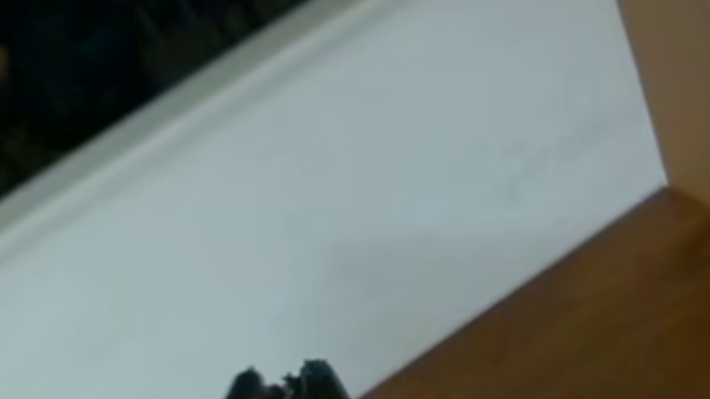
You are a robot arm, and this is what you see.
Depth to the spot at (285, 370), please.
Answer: Roughly 67.5 cm.
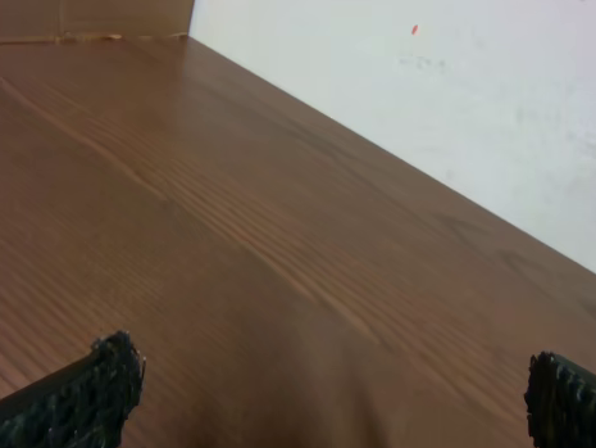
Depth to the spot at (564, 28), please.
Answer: Roughly 45.5 cm.
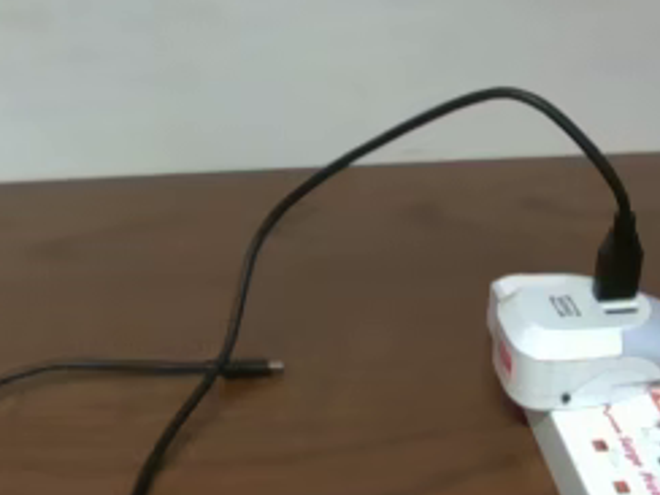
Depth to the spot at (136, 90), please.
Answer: Roughly 58.4 cm.
